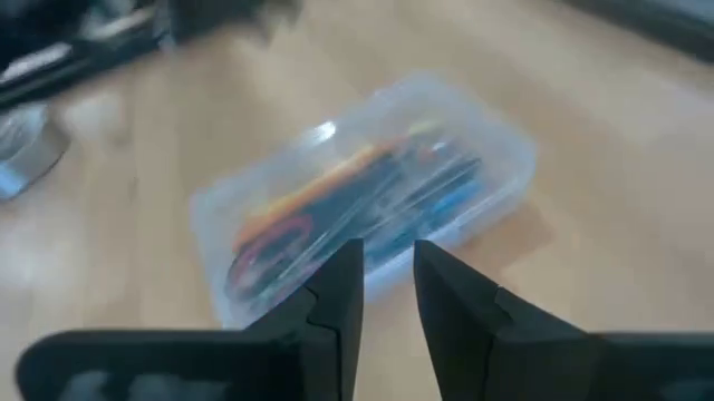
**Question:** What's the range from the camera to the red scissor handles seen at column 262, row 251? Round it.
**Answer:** Roughly 11 inches

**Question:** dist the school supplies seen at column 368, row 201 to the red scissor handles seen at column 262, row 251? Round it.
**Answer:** Roughly 4 inches

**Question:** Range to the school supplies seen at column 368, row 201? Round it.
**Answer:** Roughly 11 inches

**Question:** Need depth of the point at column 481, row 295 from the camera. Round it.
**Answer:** Roughly 3 inches

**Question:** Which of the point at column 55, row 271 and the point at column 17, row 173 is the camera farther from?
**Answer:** The point at column 17, row 173

